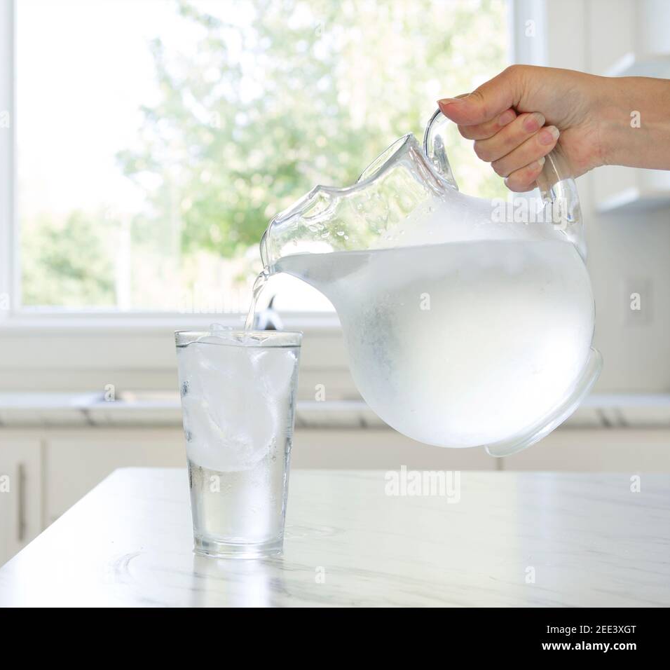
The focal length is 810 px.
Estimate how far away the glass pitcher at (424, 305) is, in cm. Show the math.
Edges: (309, 190), (571, 413)
True span ≈ 22.0 cm
Span in the image = √((571 - 309)² + (413 - 190)²) = 344 px
Distance from the camera = focal length · true span / span in the image = 810 · 22.0 / 344 = 51.8 cm
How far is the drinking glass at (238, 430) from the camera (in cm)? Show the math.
Edges: (238, 331), (238, 557)
True span ≈ 14.2 cm
Span in the image = 557 - 331 = 226 px
Distance from the camera = focal length · true span / span in the image = 810 · 14.2 / 226 = 50.9 cm
